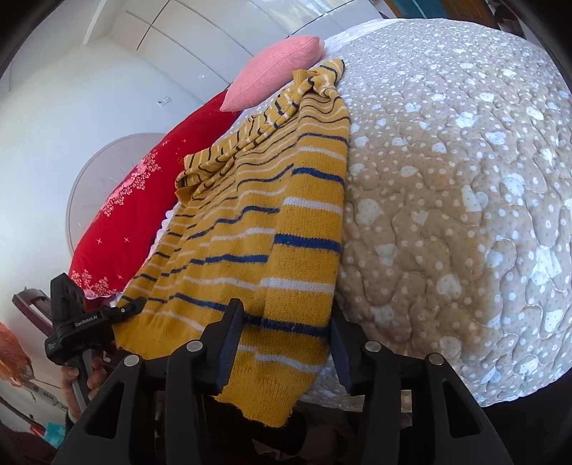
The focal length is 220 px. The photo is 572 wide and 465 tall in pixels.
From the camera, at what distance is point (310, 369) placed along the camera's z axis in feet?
0.308

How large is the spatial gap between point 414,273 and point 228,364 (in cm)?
8.8

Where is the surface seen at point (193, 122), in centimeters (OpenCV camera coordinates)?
(-36.8, -51.7, 75.8)

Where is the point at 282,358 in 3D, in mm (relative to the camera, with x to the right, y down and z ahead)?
(0, 54, 96)

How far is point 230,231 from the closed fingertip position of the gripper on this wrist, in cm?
8.7

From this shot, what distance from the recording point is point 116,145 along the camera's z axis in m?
1.243

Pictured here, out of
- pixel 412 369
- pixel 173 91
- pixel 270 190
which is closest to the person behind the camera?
pixel 412 369

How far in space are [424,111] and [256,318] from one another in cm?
17.4

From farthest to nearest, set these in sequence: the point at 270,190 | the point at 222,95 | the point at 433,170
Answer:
1. the point at 222,95
2. the point at 270,190
3. the point at 433,170

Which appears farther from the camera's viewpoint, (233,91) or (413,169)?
(233,91)

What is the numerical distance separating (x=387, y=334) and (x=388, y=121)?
145 millimetres

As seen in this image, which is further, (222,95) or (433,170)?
(222,95)

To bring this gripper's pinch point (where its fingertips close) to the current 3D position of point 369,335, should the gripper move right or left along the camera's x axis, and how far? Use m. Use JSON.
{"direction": "right", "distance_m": 0.040}

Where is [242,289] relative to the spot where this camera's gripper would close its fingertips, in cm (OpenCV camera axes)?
(-2.6, -0.9, 0.9)

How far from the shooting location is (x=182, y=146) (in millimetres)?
688

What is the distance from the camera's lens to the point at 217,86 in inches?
73.10

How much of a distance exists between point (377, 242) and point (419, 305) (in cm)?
3.8

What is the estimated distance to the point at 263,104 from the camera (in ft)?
1.848

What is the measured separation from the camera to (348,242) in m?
0.115

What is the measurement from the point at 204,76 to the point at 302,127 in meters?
2.521

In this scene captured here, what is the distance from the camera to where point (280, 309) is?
3.96 inches

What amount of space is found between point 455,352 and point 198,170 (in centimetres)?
41.1

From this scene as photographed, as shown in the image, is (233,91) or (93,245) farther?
(233,91)

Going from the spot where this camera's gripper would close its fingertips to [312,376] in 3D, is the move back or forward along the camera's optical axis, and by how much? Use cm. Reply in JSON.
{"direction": "back", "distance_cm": 3.5}

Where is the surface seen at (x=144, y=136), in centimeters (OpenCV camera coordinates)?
(-119.0, -94.7, 144.9)

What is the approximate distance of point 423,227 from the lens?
86 millimetres

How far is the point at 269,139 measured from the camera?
0.271 m
